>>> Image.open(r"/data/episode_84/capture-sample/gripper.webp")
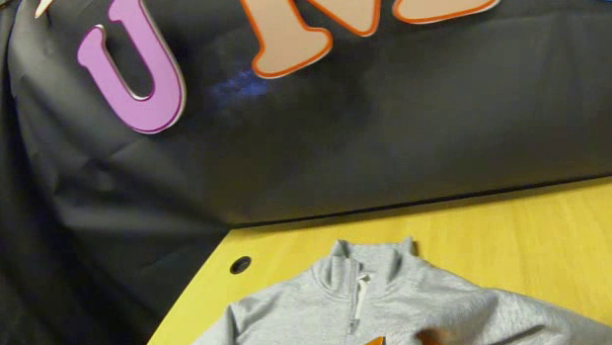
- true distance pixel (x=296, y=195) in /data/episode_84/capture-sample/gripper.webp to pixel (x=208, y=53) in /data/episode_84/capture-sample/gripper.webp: 0.336 m
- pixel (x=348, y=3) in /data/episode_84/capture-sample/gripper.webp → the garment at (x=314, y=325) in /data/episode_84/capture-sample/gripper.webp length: 0.499 m
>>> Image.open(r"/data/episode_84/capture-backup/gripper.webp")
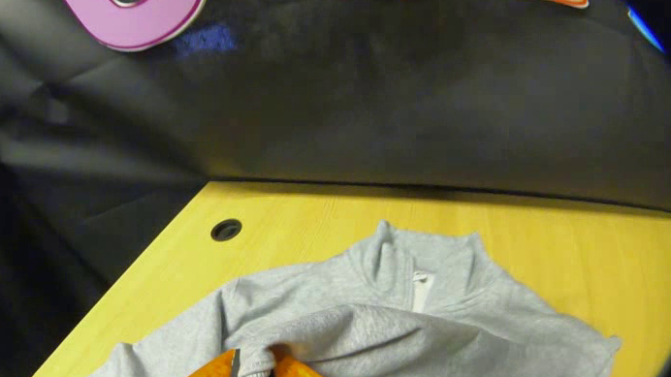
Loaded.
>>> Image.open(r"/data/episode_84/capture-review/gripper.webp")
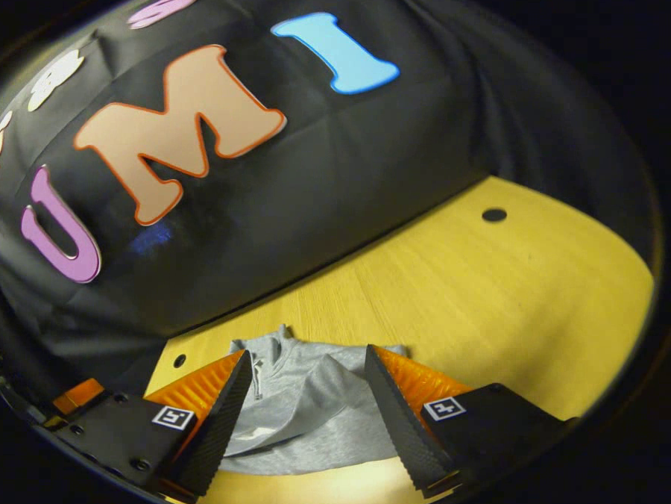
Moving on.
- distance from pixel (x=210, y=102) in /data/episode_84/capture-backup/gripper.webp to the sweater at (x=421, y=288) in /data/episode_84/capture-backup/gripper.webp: 0.397 m
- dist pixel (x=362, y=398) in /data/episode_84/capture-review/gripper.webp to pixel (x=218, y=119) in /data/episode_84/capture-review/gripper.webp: 0.511 m
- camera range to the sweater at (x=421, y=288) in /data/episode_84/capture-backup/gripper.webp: 0.320 m
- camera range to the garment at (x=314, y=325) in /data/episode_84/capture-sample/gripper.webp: 0.392 m
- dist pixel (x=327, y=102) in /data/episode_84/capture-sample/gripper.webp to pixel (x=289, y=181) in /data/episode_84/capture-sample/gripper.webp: 0.191 m
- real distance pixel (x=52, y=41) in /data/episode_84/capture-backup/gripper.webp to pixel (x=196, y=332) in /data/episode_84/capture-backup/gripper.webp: 0.569 m
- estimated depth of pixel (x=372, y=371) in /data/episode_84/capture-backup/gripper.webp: 0.139 m
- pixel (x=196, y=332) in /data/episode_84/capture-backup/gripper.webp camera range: 0.289 m
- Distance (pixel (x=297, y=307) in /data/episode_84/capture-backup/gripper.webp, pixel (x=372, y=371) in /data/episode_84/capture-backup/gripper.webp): 0.206 m
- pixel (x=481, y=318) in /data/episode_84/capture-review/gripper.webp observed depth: 0.284 m
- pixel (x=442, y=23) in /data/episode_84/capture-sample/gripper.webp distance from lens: 0.346 m
